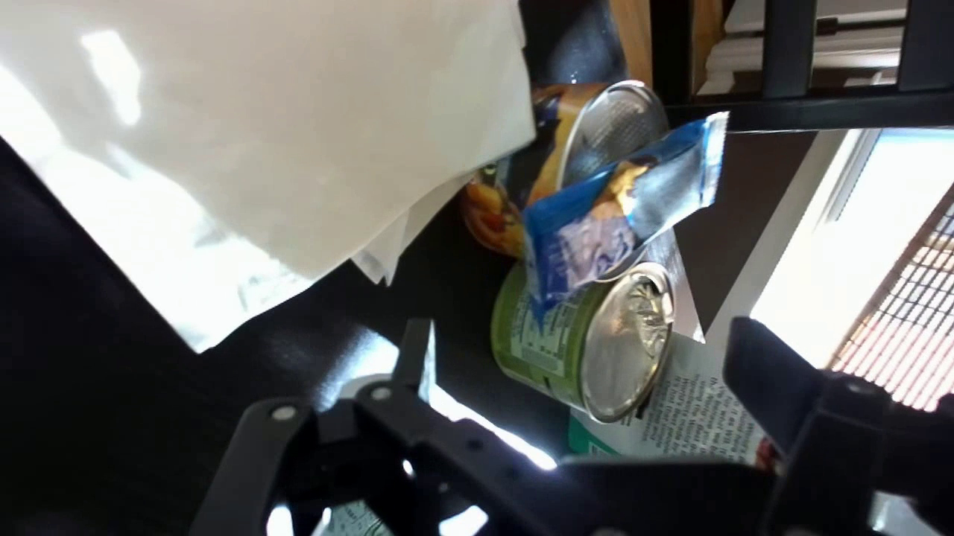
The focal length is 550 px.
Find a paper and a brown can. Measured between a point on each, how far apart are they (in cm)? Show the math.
Paper: pixel (335, 112), depth ≈ 19.3 cm
Brown can: pixel (615, 123), depth ≈ 22.3 cm
Gap across the image ≈ 10.6 cm
Depth gap = 22.3 - 19.3 = 3.0 cm
Total distance = √(gap across the image² + depth gap²) = √(10.6² + 3.0²) = 11.0 cm
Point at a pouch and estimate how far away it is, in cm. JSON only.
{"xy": [697, 417], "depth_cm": 30.0}
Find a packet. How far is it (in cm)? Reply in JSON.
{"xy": [618, 217], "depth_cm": 21.6}
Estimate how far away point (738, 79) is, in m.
1.78
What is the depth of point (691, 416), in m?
0.30
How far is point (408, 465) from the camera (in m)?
0.10
